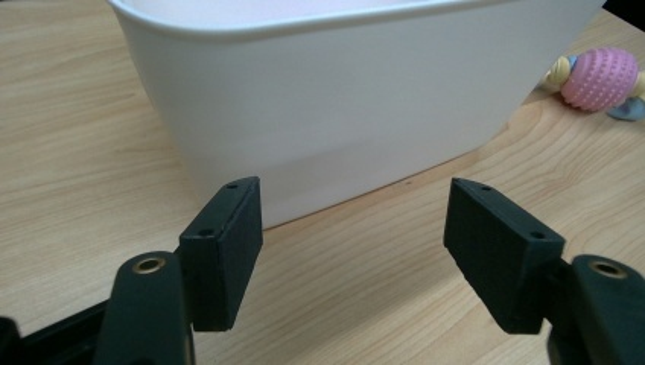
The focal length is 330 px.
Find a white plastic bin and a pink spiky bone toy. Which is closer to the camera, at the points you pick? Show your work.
White plastic bin: pixel (332, 99), depth ≈ 13.5 cm
Pink spiky bone toy: pixel (598, 79), depth ≈ 29.6 cm
Comparison: 13.5 < 29.6
Answer: white plastic bin
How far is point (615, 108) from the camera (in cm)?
32.7
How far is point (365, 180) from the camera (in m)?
0.217
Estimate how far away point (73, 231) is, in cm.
20.4
